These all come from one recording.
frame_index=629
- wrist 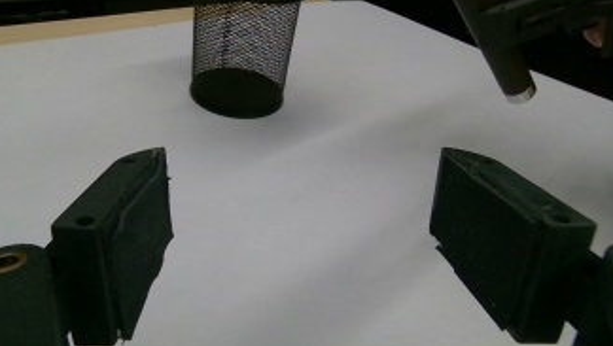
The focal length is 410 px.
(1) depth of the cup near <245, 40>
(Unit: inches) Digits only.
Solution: 11.7
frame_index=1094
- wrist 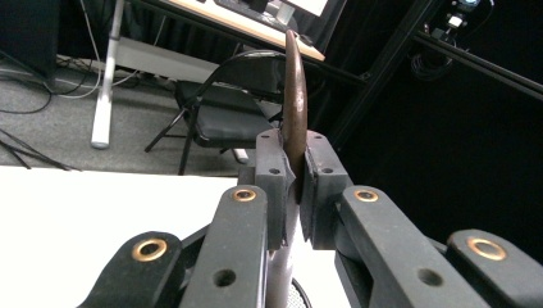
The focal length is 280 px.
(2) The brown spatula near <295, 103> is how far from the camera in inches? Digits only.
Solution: 3.8
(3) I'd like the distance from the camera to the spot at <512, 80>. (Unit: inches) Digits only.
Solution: 35.4
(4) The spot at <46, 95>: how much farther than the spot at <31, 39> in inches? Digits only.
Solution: 8.7
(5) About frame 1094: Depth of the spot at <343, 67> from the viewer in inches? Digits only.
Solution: 50.6
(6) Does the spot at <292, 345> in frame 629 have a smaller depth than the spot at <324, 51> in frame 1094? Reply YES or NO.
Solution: YES
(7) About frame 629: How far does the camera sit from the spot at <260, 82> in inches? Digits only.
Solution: 12.8
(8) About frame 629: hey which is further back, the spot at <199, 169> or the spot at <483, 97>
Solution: spot at <483, 97>
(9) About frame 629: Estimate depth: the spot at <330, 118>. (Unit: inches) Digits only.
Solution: 14.6
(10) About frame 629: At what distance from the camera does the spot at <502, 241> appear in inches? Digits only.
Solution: 3.3
